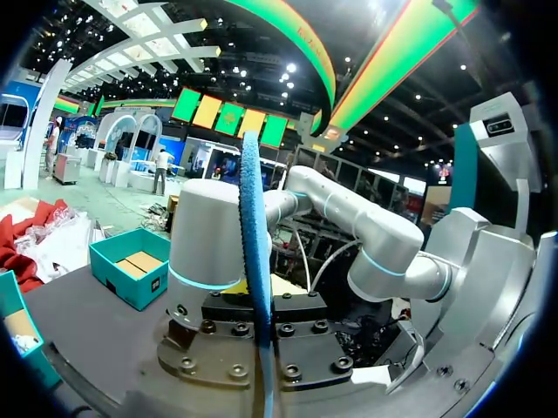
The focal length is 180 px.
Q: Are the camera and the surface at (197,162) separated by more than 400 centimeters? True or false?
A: True.
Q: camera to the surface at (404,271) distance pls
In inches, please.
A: 11.2 inches.
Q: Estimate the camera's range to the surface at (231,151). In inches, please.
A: 270.9 inches.
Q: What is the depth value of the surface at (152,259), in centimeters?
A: 77.8 centimeters.
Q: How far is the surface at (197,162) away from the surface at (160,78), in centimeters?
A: 469.6 centimeters.
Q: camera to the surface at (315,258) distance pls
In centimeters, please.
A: 239.6 centimeters.
